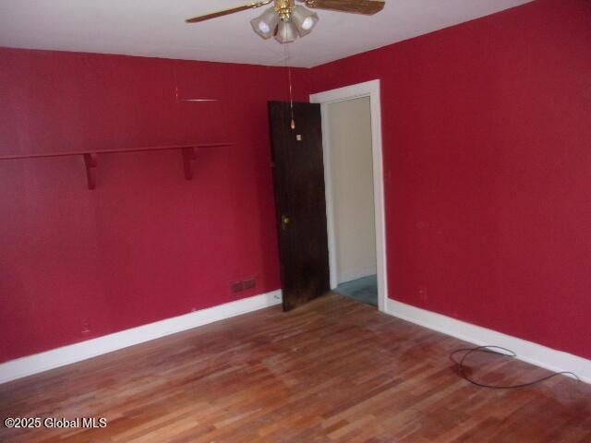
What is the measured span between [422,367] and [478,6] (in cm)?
238

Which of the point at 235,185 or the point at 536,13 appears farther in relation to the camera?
the point at 235,185

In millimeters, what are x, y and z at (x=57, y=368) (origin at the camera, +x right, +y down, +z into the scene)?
(-1811, 1122, 3312)

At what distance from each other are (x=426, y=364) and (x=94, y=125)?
3.03m

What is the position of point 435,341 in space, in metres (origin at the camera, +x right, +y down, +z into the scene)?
(1.09, 0.93, 3.38)

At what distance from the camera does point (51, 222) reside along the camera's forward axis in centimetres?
322

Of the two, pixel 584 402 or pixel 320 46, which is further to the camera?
pixel 320 46

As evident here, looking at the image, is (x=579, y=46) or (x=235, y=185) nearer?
(x=579, y=46)

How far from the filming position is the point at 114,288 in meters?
3.52

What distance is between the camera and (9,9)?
229 cm

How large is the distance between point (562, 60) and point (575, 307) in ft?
4.93

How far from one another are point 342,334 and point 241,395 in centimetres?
110

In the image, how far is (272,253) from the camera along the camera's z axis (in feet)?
14.4

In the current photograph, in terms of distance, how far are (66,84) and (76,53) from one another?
247mm

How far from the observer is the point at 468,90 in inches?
122

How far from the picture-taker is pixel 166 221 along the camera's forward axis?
3.72 meters

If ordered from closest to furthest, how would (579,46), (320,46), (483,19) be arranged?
(579,46) → (483,19) → (320,46)

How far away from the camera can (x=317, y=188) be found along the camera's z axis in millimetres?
4398

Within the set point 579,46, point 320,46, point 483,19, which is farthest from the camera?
point 320,46

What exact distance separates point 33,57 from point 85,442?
2582 millimetres

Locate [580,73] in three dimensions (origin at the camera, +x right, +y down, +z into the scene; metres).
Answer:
(1.64, -0.85, 2.50)

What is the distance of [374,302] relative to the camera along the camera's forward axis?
4273mm

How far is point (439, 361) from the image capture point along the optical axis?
121 inches
